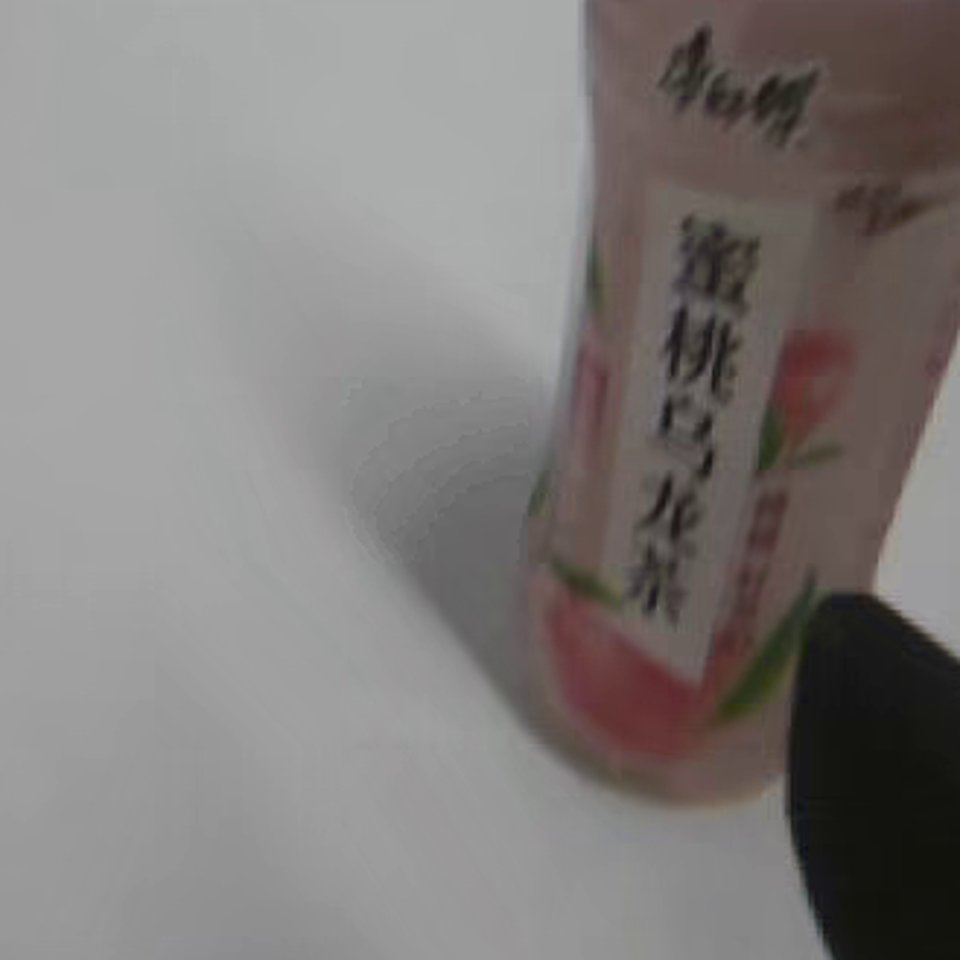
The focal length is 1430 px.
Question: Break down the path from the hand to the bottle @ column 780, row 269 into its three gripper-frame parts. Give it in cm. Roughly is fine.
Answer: It needs 5 centimeters to the right, 1 centimeter up and 8 centimeters forward.

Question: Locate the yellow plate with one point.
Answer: I don't see any yellow plate in this image.

